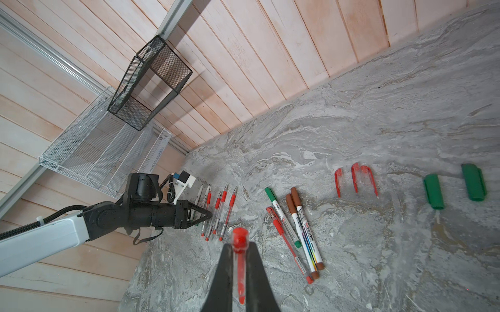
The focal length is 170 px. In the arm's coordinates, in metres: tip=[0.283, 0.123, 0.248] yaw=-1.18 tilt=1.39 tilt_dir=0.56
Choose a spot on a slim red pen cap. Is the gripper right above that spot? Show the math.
Slim red pen cap: pixel (239, 237)
Where the gripper would land: (235, 252)
Error right in the picture ≈ 0.010 m
Error up in the picture ≈ 0.003 m
Picture right, in the arm's axes = (cos(yaw), sin(yaw)) = (cos(-1.18), sin(-1.18)) = (0.381, -0.925)
Picture up, in the arm's axes = (-sin(yaw), cos(yaw)) = (0.925, 0.381)
Move = error right × picture right + error up × picture up = 0.010 × (0.381, -0.925) + 0.003 × (0.925, 0.381) = (0.007, -0.008) m
Goal = tip + move = (0.283, 0.123) + (0.007, -0.008) = (0.290, 0.115) m
Length of the move = √(0.007² + (-0.008)²) = 0.011 m
Lined up (within 0.02 m)? 0.011 < 0.02, so yes
